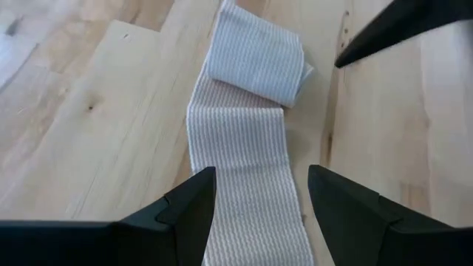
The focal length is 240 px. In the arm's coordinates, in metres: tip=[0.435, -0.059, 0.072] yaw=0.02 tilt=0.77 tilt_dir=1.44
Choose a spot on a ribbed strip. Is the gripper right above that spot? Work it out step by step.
Ribbed strip: pixel (235, 119)
Spot straight below the gripper: (238, 200)
Offset right in the image: about -0.003 m
Offset up in the image: about 0.065 m
Image right, in the arm's axes = (cos(yaw), sin(yaw)) = (cos(0.02), sin(0.02)) = (1.000, 0.020)
Image up, in the arm's axes = (-sin(yaw), cos(yaw)) = (-0.020, 1.000)
Move = offset right * image right + offset up * image up = -0.003 * (1.000, 0.020) + 0.065 * (-0.020, 1.000) = (-0.004, 0.065) m
Goal = tip + move = (0.435, -0.059) + (-0.004, 0.065) = (0.431, 0.006) m
Distance to move = sqrt((-0.004)^2 + 0.065^2) = 0.065 m
Lined up (within 0.02 m)? 0.065 >= 0.02, so no
